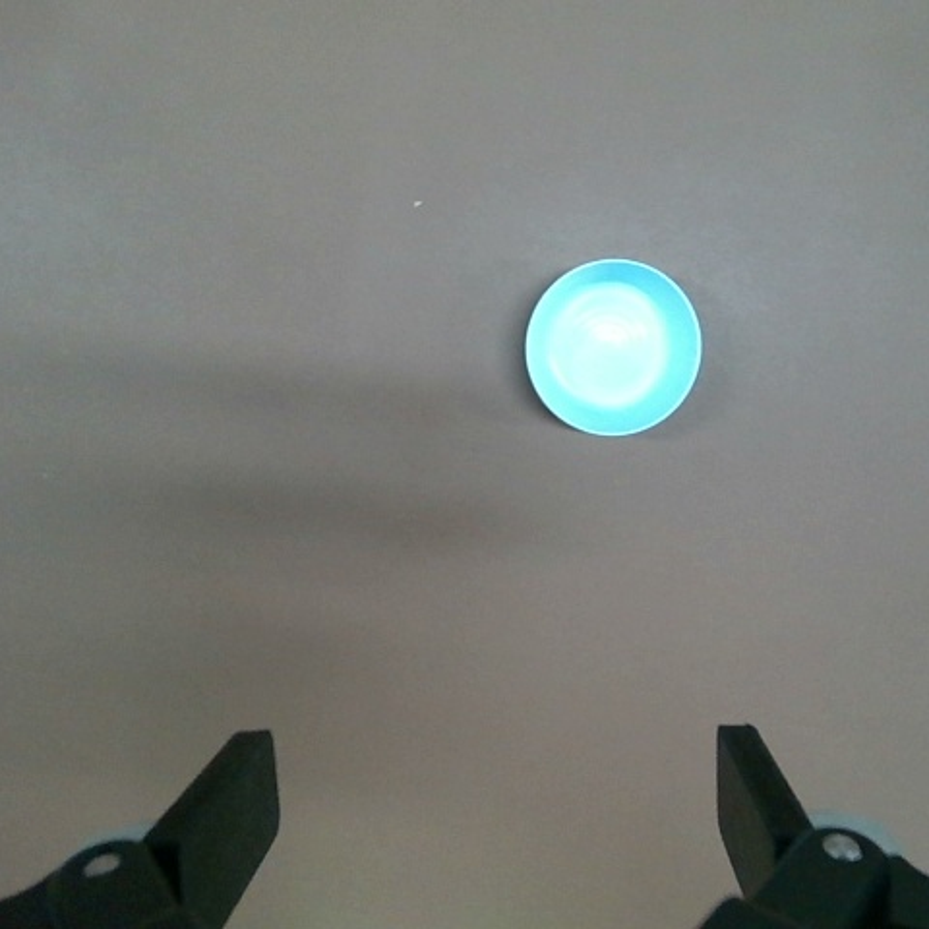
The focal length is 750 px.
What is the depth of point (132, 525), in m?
0.566
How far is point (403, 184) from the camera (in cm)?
52.7
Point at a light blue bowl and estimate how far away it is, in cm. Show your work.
Location: (612, 339)
Endpoints: (525, 347), (701, 347)
Apparent size = 701 - 525 = 176 px
Real size ≈ 12.3 cm
Depth = focal length * real size / apparent size = 750 * 12.3 / 176 = 52.4 cm
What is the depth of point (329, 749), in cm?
60.4
